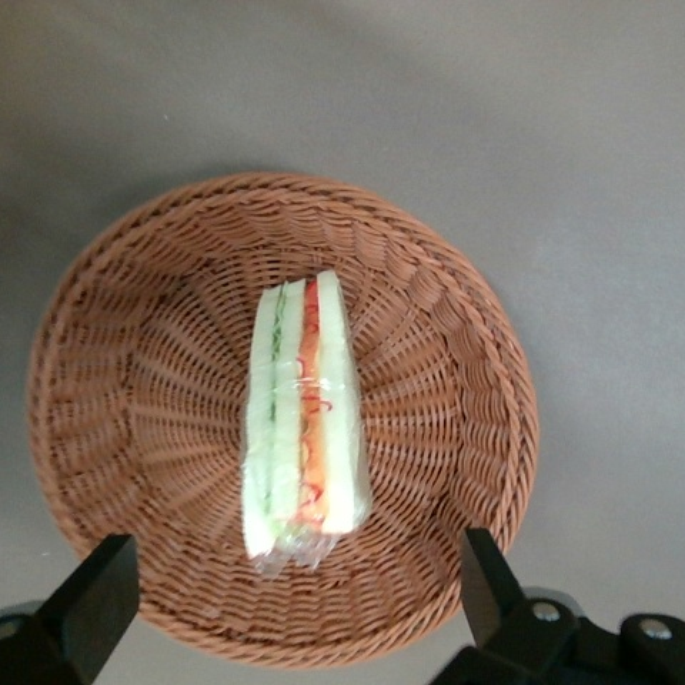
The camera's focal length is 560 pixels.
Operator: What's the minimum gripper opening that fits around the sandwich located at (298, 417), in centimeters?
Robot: Approx. 5.7 centimeters.
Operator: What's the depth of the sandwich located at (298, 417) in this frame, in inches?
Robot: Approx. 10.3 inches.
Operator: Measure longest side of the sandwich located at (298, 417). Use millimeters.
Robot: Approx. 150 millimeters.
